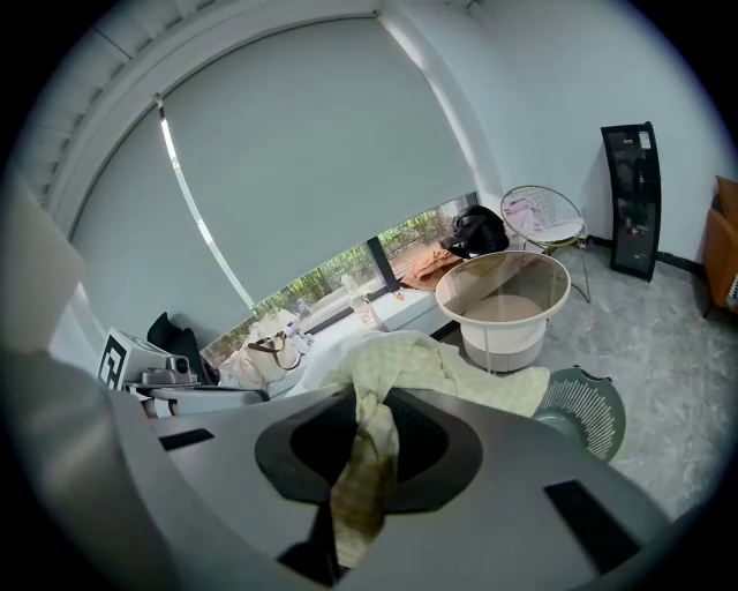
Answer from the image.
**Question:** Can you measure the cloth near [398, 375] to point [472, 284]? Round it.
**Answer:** 44 in

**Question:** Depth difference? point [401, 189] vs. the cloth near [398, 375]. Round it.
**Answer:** 34 in

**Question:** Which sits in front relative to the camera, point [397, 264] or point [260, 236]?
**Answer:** point [260, 236]

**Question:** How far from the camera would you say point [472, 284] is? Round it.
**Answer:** 40 in

